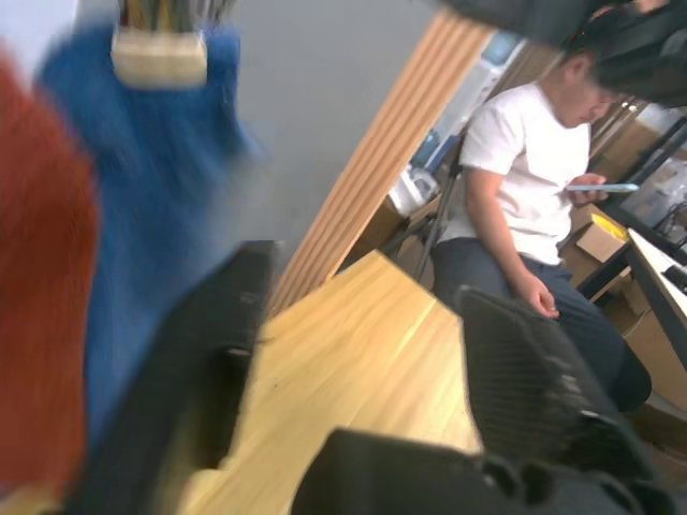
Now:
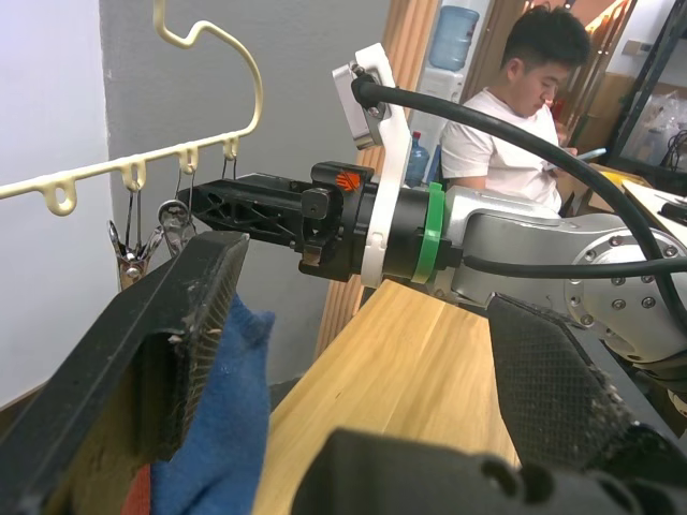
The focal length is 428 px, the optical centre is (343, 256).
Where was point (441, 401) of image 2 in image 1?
[408, 427]
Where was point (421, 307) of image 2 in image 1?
[407, 298]
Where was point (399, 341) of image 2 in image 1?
[373, 333]
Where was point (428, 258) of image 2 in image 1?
moved
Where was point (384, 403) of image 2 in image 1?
[335, 410]
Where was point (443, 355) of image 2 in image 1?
[423, 367]
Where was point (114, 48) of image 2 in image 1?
out of view
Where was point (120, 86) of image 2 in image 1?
out of view
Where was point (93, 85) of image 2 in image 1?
out of view
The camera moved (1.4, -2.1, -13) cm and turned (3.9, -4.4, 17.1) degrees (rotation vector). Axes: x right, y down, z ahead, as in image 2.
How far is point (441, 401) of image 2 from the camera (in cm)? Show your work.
Match in image 1: (408, 427)
Lens distortion: small
Corrected for the turn = (408, 427) rotated by (-3.9, 4.4, -17.1) degrees = (499, 432)
Parallax in x = 499 - 441 = 58 px
Pixels from centre = 499 - 343 = 156 px
Depth = (focal length × move right - pixels from centre × move ahead) / parallax = (428 × 1.4 - 156 × (-13)) / 58 = (599.2 - (-2028)) / 58 = 2627.2 / 58 = 45.3 cm
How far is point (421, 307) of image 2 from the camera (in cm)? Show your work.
Match in image 1: (407, 298)
Lens distortion: small
Corrected for the turn = (407, 298) rotated by (-3.9, 4.4, -17.1) degrees = (455, 302)
Parallax in x = 455 - 421 = 34 px
Pixels from centre = 455 - 343 = 112 px
Depth = (focal length × move right - pixels from centre × move ahead) / parallax = (428 × 1.4 - 112 × (-13)) / 34 = (599.2 - (-1456)) / 34 = 2055.2 / 34 = 60.4 cm
